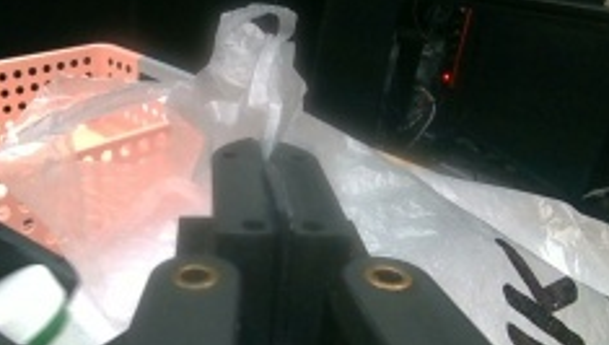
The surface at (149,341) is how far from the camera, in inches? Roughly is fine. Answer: 2
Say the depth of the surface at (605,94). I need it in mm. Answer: 1646
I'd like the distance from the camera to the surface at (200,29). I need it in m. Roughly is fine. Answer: 1.51
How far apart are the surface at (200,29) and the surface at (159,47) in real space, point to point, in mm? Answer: 129
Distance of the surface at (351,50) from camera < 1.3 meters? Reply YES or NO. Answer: NO.
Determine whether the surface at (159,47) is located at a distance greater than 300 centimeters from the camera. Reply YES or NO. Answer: NO.
